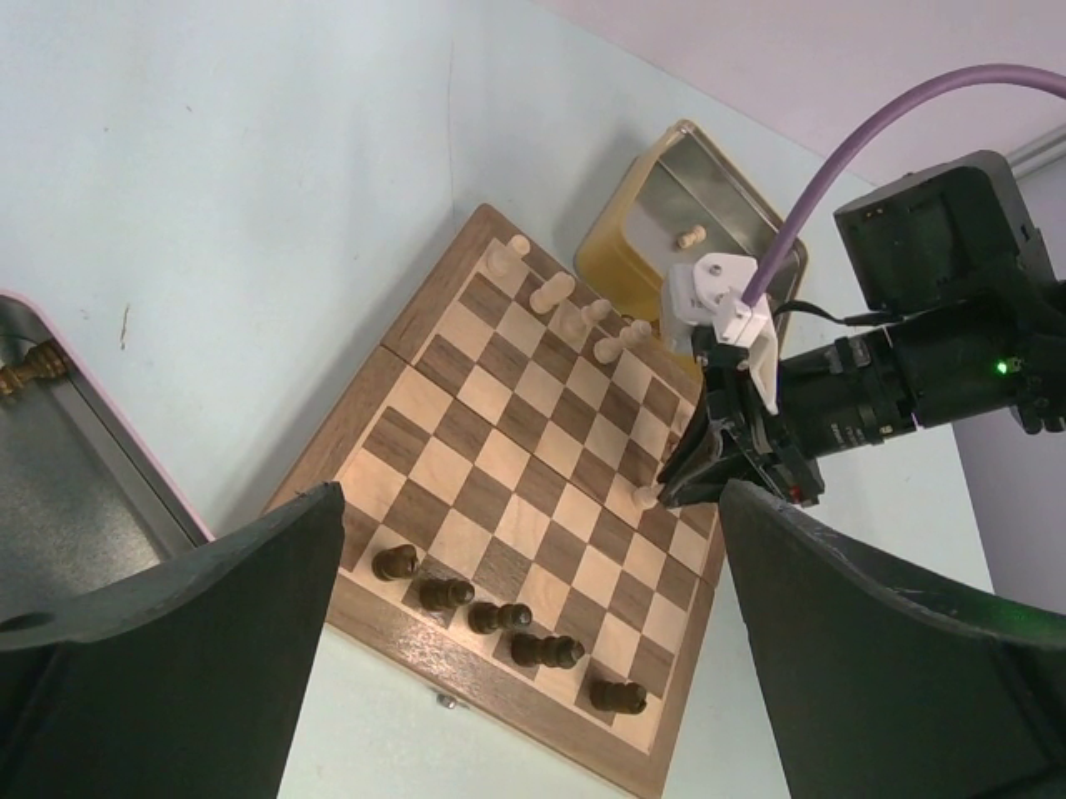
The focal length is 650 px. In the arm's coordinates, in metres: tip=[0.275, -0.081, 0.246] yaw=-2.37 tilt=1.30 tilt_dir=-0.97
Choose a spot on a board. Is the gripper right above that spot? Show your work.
Board: pixel (483, 445)
Spot straight below the gripper: (295, 577)
Gap right in the image ≈ 0.095 m
Gap up in the image ≈ 0.081 m
Image right, in the arm's axes = (cos(yaw), sin(yaw)) = (cos(-2.37), sin(-2.37)) = (-0.717, -0.697)
Image up, in the arm's axes = (-sin(yaw), cos(yaw)) = (0.697, -0.717)
Move = gap right · image right + gap up · image up = 0.095 · (-0.717, -0.697) + 0.081 · (0.697, -0.717) = (-0.012, -0.124) m
New position = tip + move = (0.275, -0.081) + (-0.012, -0.124) = (0.263, -0.205) m
Distance to move = √((-0.012)² + (-0.124)²) = 0.125 m
Lined up (within 0.02 m)? 0.125 ≥ 0.02, so no
